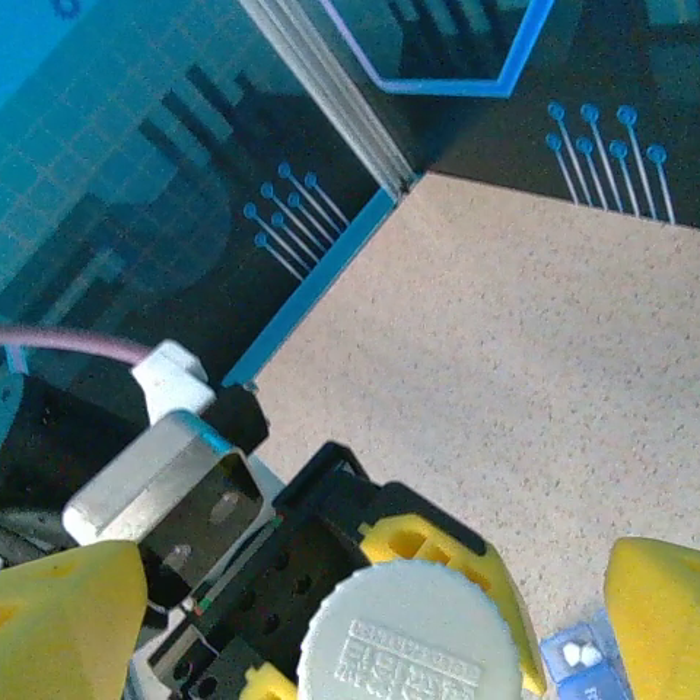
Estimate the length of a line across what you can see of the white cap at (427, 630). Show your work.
True span ≈ 3.8 cm
Edge pixels: (308, 630), (509, 630)
Apparent span = 509 − 308 = 201 px
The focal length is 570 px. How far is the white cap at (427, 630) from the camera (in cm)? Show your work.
Depth = focal length × true span / apparent span = 570 × 3.8 / 201 = 10.8 cm
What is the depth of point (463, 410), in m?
0.56
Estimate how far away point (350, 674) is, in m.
0.10
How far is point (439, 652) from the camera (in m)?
0.10
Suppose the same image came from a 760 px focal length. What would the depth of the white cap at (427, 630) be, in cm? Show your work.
Depth = focal length × true span / apparent span = 760 × 3.8 / 201 = 14.4 cm
